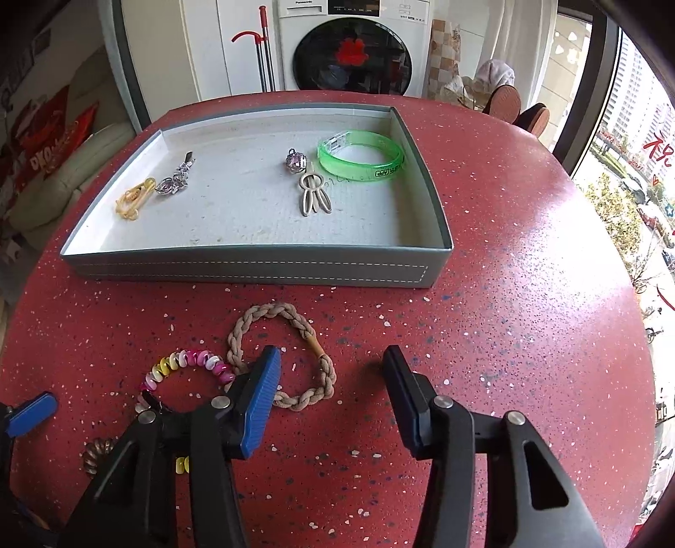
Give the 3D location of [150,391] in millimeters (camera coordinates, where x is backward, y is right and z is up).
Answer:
(-111, -101, -58)

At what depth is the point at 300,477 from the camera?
3.79 inches

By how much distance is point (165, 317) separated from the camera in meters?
0.139

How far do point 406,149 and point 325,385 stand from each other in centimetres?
19.2

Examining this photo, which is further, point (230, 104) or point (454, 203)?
point (230, 104)

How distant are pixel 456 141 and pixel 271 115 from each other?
223 mm

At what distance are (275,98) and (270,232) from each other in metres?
0.326

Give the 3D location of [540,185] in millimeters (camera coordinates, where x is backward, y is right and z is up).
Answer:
(-223, 259, 127)

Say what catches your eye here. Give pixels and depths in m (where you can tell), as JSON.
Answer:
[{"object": "braided beige hair tie", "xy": [295, 337]}, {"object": "silver charm", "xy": [174, 181], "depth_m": 0.193}, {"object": "round red table", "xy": [527, 295], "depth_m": 0.145}, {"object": "yellow hair tie", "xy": [132, 197]}, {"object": "grey tray", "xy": [253, 261], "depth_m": 0.128}, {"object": "green bangle", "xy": [361, 161]}]

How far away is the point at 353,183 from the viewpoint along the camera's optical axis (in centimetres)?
19.3

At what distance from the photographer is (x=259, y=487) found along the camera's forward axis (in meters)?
0.092

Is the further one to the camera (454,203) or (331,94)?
(331,94)

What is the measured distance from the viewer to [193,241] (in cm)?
16.6

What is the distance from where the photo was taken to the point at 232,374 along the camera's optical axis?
117mm

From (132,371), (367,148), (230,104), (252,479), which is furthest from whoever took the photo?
(230,104)

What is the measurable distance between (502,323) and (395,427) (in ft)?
0.305

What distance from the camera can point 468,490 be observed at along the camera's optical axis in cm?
4.0

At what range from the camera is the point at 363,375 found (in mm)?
123
